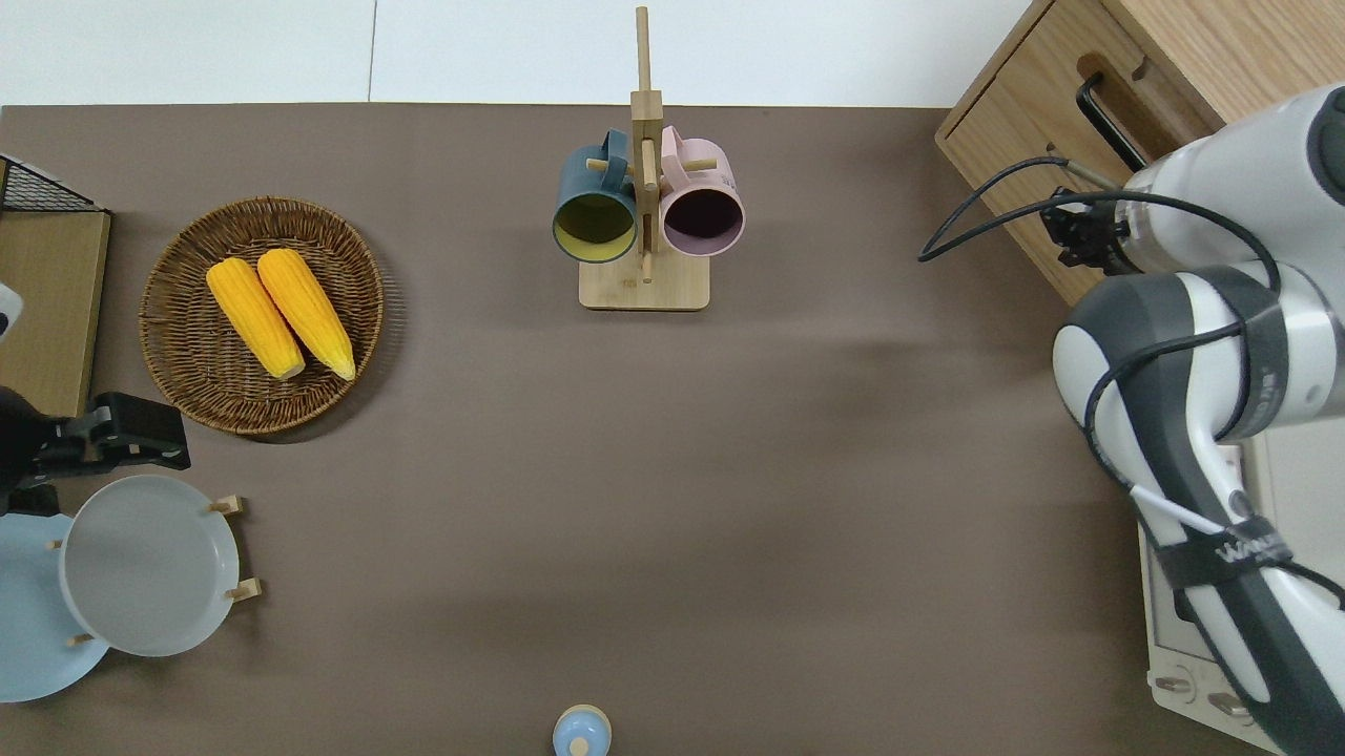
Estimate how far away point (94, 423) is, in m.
0.42
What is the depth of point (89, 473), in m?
0.45
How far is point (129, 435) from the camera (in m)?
0.43
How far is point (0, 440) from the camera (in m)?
0.38
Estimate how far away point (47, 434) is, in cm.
40.8
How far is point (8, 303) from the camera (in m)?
0.35
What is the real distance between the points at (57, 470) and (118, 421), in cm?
4.9
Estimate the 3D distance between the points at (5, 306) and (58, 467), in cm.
12.1
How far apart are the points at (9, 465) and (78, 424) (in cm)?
4.2
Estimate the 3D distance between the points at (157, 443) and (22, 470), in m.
0.07
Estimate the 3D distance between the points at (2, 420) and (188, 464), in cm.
14.0
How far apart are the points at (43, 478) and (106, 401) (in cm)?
5.7
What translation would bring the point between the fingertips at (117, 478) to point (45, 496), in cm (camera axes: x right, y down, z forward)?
-4.0, 1.1, -1.2
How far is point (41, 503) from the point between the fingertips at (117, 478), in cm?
4.4
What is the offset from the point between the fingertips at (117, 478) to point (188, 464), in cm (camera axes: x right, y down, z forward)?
4.8, -0.9, 0.3
